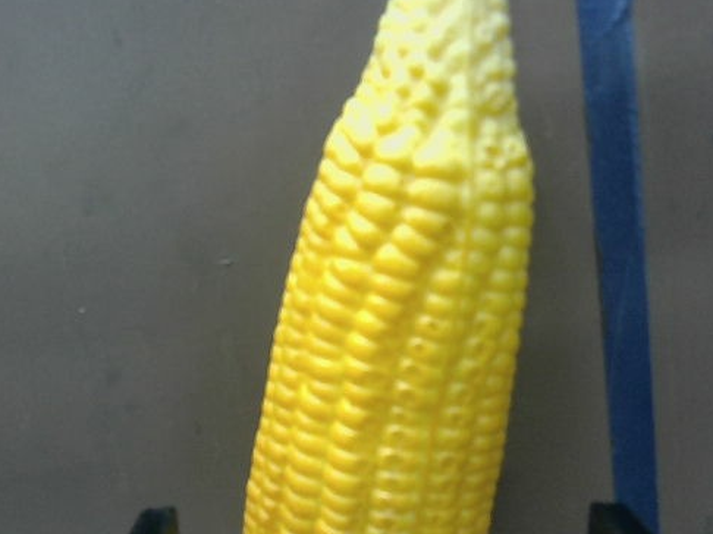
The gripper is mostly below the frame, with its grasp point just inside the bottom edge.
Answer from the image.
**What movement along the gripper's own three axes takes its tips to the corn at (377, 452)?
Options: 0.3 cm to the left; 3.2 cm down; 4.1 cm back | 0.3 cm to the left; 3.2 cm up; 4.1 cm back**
0.3 cm to the left; 3.2 cm up; 4.1 cm back

